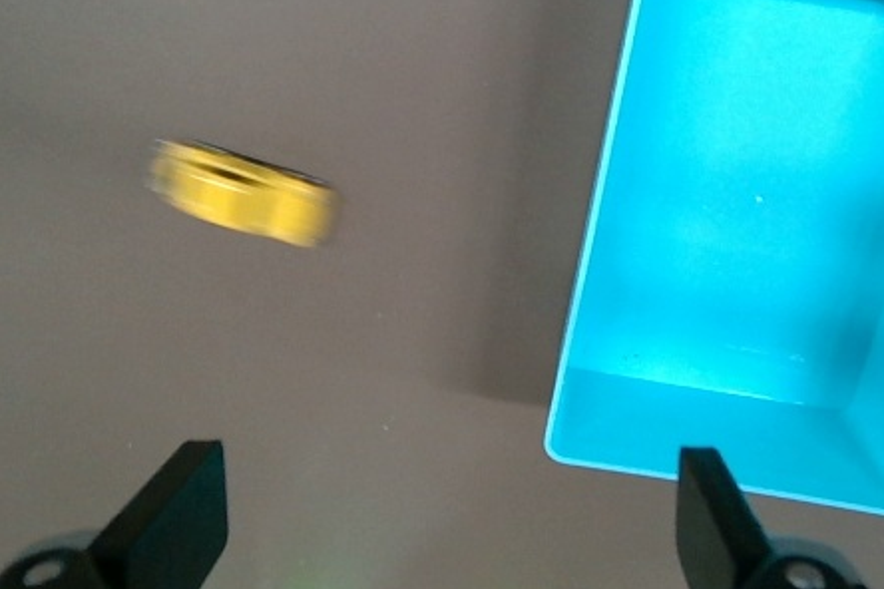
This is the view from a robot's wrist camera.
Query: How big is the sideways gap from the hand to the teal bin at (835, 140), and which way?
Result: 23.1 cm right
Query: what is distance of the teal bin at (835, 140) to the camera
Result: 51.2 cm
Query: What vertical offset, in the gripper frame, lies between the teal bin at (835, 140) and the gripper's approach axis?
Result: 4.7 cm up
